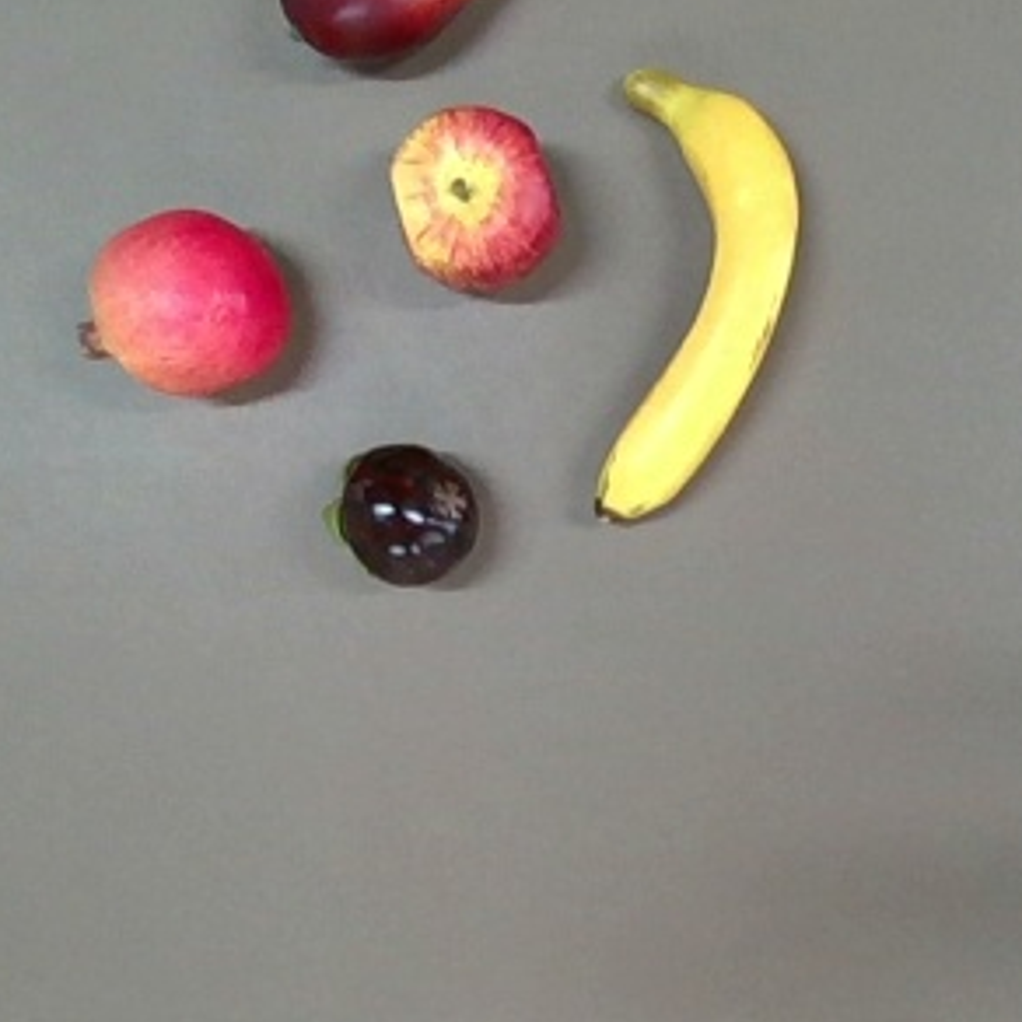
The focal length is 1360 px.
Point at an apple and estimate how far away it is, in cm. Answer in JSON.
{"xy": [474, 194], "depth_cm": 53.8}
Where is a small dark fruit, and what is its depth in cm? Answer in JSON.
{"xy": [404, 512], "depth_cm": 57.0}
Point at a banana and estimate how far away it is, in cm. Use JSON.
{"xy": [740, 162], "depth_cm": 56.1}
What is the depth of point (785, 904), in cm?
63.9
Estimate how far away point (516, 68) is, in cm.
59.3
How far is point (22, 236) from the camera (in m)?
0.607
